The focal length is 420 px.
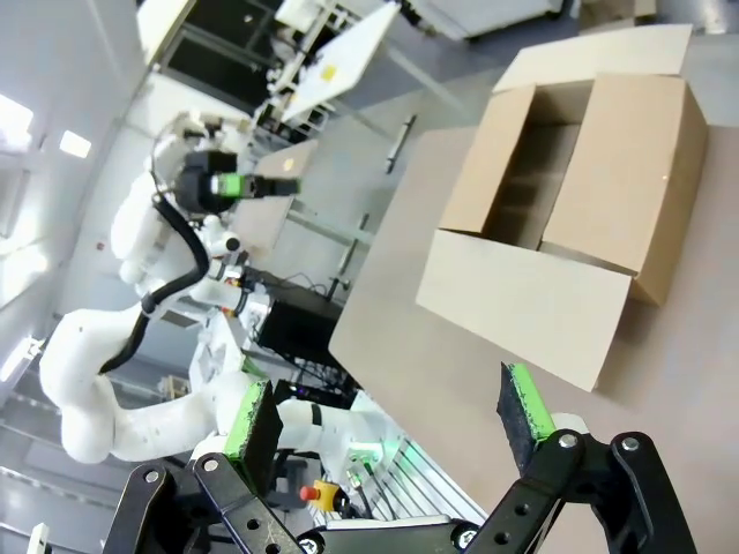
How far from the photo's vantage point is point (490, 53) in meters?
2.269

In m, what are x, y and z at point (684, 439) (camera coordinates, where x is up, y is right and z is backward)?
(-0.161, 0.330, -0.331)

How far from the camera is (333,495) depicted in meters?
0.995

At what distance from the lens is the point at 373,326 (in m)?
0.909

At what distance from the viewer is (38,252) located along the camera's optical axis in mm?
3714

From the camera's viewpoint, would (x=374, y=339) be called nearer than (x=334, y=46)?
Yes

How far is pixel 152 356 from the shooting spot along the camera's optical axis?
5.684 meters

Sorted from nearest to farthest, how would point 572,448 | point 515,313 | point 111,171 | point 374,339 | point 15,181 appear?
point 572,448 < point 515,313 < point 374,339 < point 15,181 < point 111,171

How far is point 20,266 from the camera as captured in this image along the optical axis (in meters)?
3.222

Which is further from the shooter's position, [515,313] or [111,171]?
[111,171]

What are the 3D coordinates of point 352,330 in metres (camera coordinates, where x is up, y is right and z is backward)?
(-0.104, -0.041, -0.972)

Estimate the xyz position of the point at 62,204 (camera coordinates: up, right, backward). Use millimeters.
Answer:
(1008, -3822, -4147)

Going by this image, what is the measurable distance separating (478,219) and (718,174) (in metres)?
0.340

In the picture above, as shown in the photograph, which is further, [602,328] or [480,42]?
[480,42]

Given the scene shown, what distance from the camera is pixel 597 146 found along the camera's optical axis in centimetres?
40.5

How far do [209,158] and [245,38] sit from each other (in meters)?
6.788

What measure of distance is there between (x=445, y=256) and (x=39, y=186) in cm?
435.3

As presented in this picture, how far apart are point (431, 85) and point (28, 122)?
3.156 metres

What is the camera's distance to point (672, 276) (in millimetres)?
400

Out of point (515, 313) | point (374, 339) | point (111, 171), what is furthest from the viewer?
point (111, 171)

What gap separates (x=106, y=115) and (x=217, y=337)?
13.934 ft

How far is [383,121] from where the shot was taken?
11.098 feet

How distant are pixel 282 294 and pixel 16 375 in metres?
4.101
